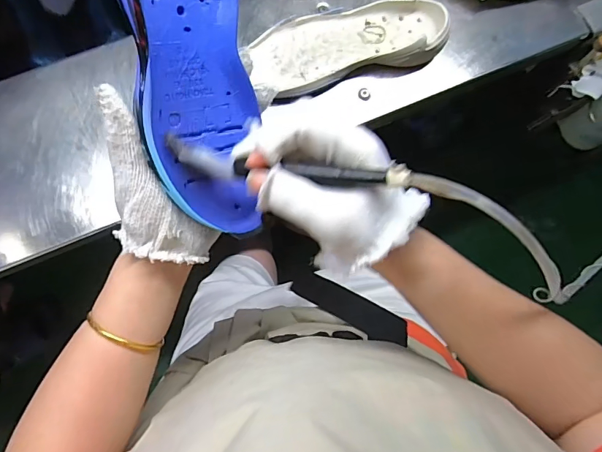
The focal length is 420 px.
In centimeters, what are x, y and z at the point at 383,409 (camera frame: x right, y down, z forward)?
(4.3, 9.8, 23.7)

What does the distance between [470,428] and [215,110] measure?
0.255m

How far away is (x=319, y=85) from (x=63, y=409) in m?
0.439

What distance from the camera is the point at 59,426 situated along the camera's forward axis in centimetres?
28.8

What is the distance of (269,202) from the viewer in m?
0.254

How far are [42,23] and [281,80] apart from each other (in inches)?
14.95

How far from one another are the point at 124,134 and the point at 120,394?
0.188 m

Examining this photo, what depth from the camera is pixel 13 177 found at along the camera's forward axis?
0.506 meters

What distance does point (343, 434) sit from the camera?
0.686 ft

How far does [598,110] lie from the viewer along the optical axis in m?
0.666

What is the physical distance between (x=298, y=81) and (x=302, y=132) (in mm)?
316

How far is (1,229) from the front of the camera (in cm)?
50.8

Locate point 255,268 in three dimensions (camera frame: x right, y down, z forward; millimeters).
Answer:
(-80, 70, 724)

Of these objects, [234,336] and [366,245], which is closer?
[366,245]

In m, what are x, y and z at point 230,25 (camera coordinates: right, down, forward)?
(-0.050, -0.141, 0.285)

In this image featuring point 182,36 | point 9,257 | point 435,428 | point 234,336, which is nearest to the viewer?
point 435,428

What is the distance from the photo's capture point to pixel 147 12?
25.4 cm

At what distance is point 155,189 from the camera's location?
0.945 feet

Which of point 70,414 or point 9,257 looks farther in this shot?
point 9,257

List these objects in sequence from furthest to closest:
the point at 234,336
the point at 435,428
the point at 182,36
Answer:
the point at 234,336 > the point at 182,36 > the point at 435,428

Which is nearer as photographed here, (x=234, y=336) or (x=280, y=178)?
(x=280, y=178)

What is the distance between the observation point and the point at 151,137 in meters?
0.272

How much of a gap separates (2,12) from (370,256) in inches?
30.87
